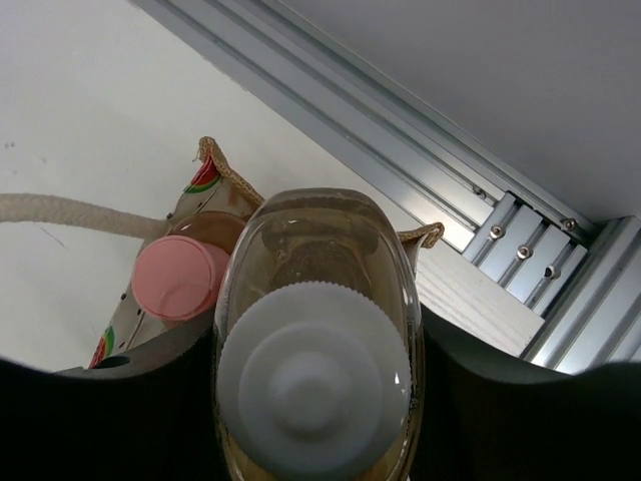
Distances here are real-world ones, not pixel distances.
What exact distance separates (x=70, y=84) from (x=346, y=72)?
262 mm

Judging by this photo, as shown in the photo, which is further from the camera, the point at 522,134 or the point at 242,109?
the point at 242,109

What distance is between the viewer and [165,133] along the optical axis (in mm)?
358

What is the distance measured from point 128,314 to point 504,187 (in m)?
0.324

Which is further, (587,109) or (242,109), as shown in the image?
(242,109)

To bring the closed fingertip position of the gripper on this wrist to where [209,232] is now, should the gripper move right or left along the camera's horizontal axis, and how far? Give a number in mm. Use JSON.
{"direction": "left", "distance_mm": 46}

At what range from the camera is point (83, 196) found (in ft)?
1.156

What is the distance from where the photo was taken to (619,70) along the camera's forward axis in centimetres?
23.5

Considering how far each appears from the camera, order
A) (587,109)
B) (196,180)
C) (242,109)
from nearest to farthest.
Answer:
(196,180)
(587,109)
(242,109)

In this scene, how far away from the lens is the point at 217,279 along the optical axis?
0.456 ft

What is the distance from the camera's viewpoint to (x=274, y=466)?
7.1 centimetres

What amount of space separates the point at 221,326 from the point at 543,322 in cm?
31.5

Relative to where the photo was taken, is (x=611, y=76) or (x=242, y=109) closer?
(x=611, y=76)

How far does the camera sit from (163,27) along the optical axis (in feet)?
1.218

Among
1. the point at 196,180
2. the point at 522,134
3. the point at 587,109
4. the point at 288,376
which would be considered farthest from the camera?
the point at 522,134

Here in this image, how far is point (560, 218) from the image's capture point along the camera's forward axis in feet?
1.180

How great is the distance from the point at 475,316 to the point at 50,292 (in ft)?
1.218

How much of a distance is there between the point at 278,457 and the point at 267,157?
1.010 feet

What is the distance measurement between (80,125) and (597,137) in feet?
1.435

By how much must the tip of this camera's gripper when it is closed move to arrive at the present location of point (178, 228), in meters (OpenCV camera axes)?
(-0.059, -0.023, 0.011)

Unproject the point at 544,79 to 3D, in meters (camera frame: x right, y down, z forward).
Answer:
(0.156, -0.116, 0.275)

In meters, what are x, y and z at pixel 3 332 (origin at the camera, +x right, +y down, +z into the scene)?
(-0.282, 0.078, 0.339)

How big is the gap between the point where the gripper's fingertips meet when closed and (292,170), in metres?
0.219

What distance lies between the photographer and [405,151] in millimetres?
366

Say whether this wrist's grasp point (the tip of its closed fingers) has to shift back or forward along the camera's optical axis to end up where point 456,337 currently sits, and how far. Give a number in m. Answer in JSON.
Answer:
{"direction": "back", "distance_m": 0.057}

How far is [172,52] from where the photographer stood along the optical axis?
367 millimetres

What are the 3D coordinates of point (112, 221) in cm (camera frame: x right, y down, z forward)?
(-8.8, -0.9, 16.1)
